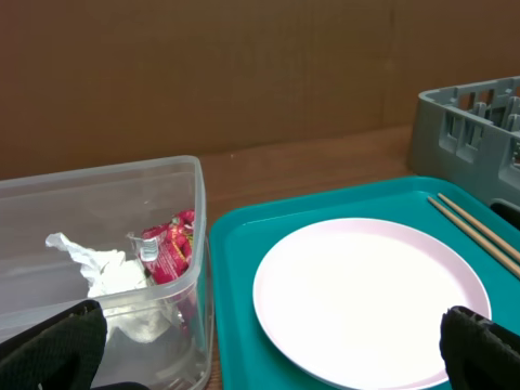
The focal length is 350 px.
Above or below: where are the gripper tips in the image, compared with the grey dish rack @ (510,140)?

below

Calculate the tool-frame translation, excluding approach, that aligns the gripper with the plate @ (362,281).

right by 0.078 m / down by 0.134 m

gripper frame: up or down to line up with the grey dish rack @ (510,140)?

down

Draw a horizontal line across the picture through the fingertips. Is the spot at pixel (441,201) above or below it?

above

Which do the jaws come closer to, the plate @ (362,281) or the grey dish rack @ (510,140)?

the plate

